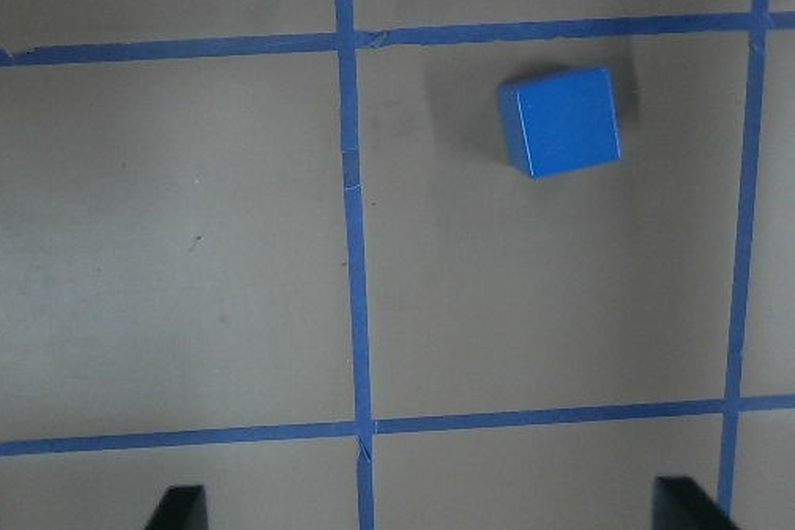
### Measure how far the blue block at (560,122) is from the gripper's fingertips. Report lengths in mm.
Estimated at 263 mm.

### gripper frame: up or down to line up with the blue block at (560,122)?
Move the gripper up.

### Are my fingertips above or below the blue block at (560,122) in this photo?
The fingertips appear below the blue block at (560,122) in the photo.

